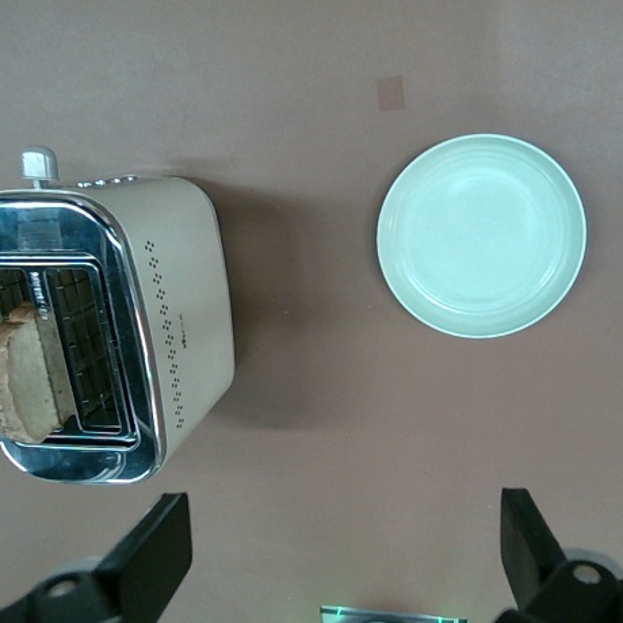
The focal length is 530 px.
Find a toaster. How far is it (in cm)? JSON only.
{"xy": [95, 328], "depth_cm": 43.0}
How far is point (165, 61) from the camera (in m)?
0.51
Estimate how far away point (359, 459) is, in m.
0.63
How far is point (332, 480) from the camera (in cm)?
64.1
